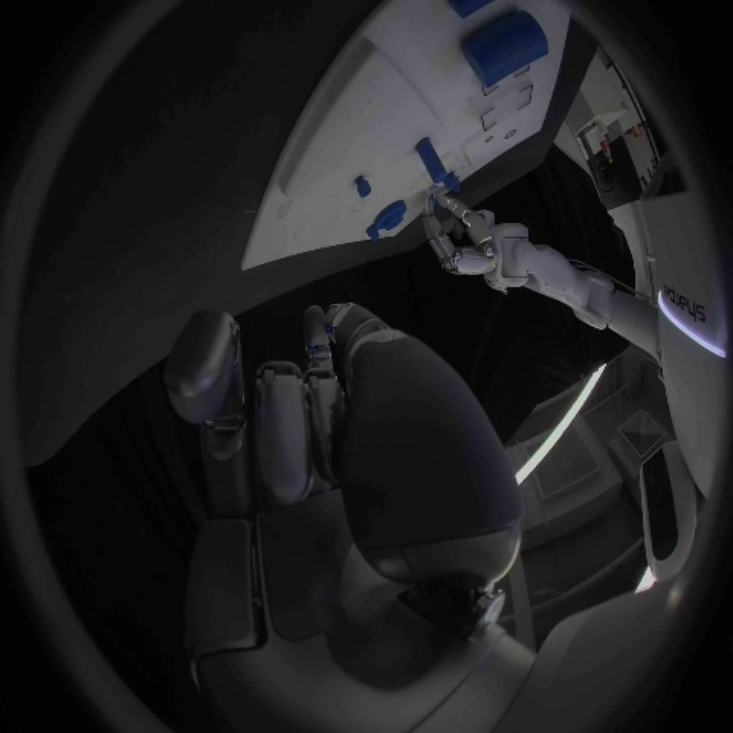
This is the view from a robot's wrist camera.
**Is the board at column 329, row 145 less than 50 mm out from the lens? Reply YES or NO.**
NO

**Estimate the distance between the camera and point column 293, row 278. No need to be exact. Tell me briefly.**
The camera is 367 mm from point column 293, row 278.

**I need the actual distance from point column 293, row 278 to the board at column 329, row 145, not the on-screen one. No need to be exact. Tell me briefly.**
That's roughly 277 mm.

**depth from camera for point column 205, row 197
No need to be exact. Tell me briefly.**
Around 103 mm.

**How far into the scene is point column 225, row 237, counting from the camera? No need to be exact. Tell me briefly.**
About 154 mm from the camera.

**For this image, determine the depth of point column 319, row 231. No need to be exact. Tell me briefly.**
I'd estimate 252 mm.

